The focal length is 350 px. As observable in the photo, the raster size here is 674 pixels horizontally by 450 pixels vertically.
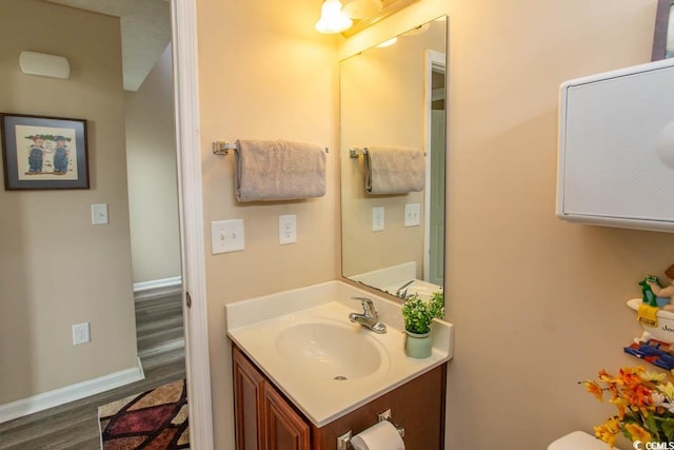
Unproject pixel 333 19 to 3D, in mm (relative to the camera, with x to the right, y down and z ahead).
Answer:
(-15, -825, 1396)

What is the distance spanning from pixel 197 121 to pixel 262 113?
262mm

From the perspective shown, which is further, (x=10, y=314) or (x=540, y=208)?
(x=10, y=314)

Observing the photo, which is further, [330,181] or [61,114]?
[61,114]

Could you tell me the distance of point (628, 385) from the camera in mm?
679

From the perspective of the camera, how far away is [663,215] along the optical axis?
2.06 feet

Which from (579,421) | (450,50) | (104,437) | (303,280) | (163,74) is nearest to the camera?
(579,421)

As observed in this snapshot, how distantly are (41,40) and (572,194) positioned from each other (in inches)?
109

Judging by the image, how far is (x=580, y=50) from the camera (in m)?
0.85

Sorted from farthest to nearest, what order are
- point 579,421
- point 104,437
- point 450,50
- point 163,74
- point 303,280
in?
point 163,74 → point 104,437 → point 303,280 → point 450,50 → point 579,421

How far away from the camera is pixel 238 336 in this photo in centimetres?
135

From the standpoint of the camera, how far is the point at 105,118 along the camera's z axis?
2242mm

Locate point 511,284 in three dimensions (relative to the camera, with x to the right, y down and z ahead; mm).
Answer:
(515, 174, 1026)

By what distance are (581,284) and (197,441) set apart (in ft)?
4.82

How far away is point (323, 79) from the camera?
61.6 inches

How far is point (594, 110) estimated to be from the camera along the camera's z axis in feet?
2.30

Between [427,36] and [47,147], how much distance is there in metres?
2.23

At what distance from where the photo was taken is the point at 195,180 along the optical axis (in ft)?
4.19

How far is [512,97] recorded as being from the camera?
38.8 inches

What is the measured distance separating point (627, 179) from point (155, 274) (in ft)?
16.4

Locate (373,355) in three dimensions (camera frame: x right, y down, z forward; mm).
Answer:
(132, 476, 1266)

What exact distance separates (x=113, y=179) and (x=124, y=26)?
3.73ft

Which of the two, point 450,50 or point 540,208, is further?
point 450,50
